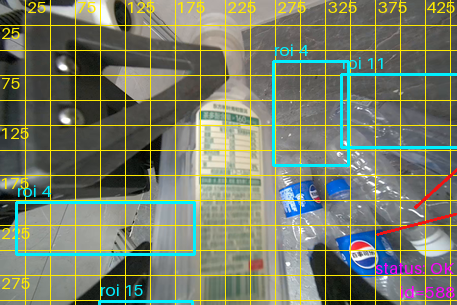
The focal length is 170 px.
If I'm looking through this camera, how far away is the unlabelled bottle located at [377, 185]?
207 mm.
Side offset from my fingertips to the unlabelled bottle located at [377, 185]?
178 mm to the right.
